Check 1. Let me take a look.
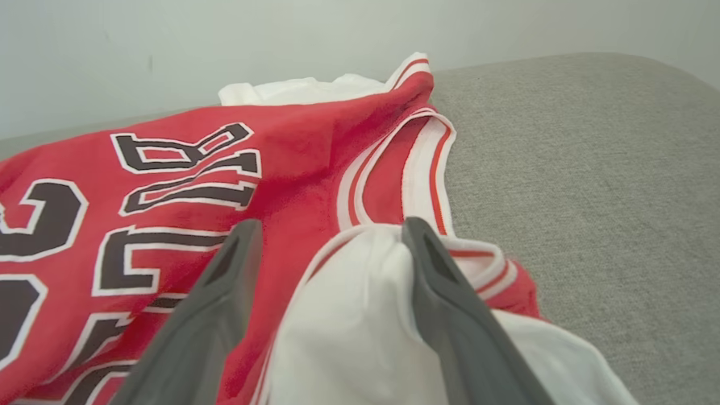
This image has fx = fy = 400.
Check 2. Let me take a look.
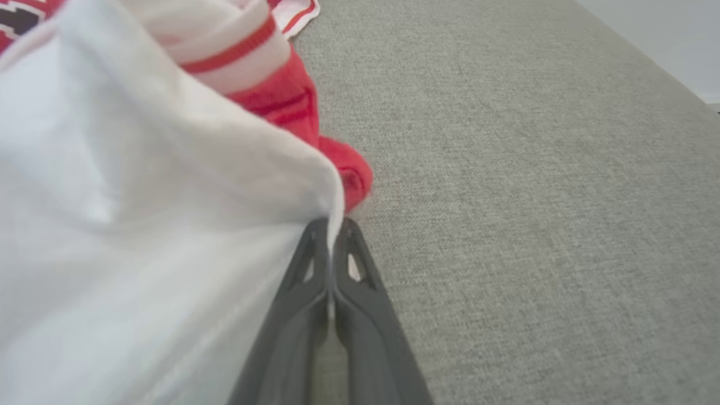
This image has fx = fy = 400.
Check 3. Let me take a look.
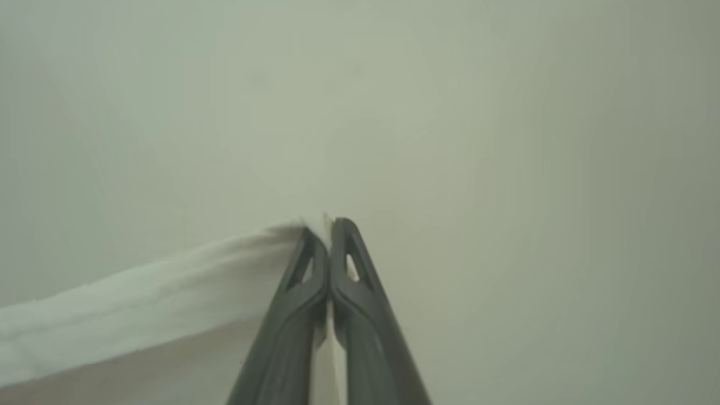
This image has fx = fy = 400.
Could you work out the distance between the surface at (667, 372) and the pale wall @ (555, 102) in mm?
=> Looks like 331 millimeters.
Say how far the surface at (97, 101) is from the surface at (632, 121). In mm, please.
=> That's roughly 646 millimeters.
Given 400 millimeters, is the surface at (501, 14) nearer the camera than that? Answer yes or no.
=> no
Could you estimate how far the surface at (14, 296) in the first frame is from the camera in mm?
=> The camera is 125 millimeters from the surface at (14, 296) in the first frame.
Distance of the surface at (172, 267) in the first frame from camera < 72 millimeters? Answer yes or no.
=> no
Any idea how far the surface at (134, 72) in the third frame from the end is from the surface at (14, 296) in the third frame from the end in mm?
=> ~399 millimeters
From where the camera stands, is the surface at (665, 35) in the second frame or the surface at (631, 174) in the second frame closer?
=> The surface at (631, 174) in the second frame, I think.
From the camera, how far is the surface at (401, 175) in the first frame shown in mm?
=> The depth is 206 millimeters.
